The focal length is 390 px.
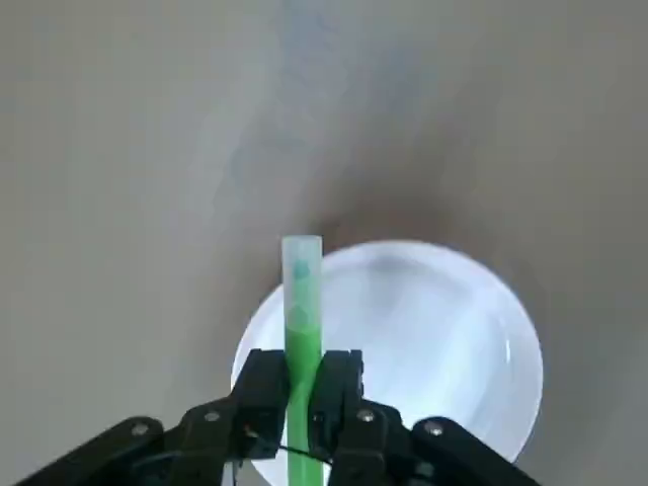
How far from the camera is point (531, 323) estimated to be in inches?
8.88

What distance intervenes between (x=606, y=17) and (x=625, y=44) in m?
0.018

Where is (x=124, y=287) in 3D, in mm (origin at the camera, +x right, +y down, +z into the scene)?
(-122, 24, 235)

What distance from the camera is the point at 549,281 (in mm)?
242

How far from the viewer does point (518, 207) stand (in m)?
0.233

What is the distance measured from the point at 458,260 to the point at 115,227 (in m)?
0.199

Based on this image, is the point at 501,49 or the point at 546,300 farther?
the point at 546,300

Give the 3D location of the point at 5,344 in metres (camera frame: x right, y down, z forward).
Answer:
(-0.198, 0.060, 0.239)

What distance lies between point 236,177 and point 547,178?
0.183 m

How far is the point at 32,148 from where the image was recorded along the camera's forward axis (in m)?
0.218

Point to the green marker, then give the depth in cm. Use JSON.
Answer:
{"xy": [300, 309], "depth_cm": 13.0}

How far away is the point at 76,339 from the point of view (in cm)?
24.0

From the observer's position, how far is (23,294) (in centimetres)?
23.3

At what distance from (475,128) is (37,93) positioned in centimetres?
24.4

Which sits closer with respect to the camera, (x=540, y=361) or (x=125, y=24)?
(x=125, y=24)

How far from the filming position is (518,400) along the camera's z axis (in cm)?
24.1

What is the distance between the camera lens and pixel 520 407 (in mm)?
241
